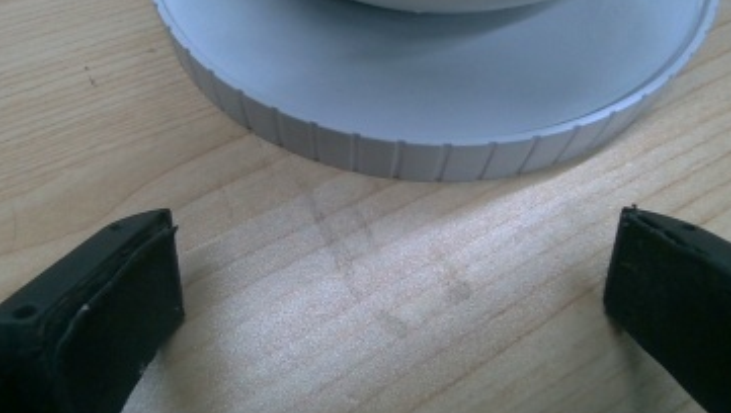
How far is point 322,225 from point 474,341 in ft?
0.139

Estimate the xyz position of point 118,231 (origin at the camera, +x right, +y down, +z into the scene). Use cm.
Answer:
(-4.2, 0.4, 7.2)

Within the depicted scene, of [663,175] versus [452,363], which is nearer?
[452,363]

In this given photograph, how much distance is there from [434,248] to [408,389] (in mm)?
31

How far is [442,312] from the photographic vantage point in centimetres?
9.6

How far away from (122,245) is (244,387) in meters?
0.039

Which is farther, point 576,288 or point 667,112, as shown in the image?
point 667,112

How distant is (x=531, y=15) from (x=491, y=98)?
3.2 centimetres

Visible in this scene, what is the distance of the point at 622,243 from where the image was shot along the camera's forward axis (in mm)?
78

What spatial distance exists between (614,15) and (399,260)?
0.089 metres

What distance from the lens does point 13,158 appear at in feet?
0.366

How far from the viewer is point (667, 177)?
0.372 feet

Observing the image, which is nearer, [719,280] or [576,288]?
[719,280]

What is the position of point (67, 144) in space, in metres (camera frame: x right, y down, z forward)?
(-0.080, -0.017, 0.114)

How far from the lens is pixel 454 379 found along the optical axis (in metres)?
0.091

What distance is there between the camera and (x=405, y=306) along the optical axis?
96mm

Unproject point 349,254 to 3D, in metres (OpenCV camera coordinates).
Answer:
(-0.004, 0.011, 0.101)

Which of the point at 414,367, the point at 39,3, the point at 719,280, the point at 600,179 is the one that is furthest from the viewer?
the point at 39,3

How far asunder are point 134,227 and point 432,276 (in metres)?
0.062

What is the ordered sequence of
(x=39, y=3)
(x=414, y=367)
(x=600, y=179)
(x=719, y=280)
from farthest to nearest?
(x=39, y=3)
(x=600, y=179)
(x=414, y=367)
(x=719, y=280)

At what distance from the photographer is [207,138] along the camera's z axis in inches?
4.55

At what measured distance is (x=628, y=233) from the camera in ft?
0.252

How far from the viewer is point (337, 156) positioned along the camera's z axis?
109 millimetres
